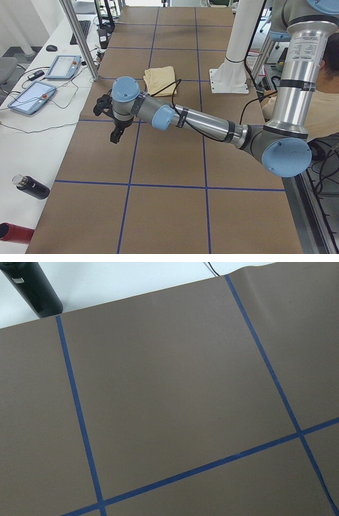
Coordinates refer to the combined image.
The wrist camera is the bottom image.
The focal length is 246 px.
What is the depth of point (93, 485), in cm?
43.9
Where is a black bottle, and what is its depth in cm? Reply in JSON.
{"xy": [33, 289], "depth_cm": 51.9}
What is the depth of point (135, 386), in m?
0.50
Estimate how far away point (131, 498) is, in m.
0.44
